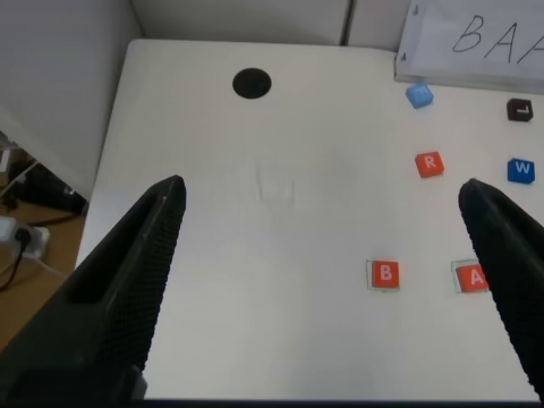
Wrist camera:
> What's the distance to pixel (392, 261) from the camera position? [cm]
46
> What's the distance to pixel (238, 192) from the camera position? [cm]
49
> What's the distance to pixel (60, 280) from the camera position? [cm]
119
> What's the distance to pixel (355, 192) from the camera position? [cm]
49
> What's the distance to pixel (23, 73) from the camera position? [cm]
36
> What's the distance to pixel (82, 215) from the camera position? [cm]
126
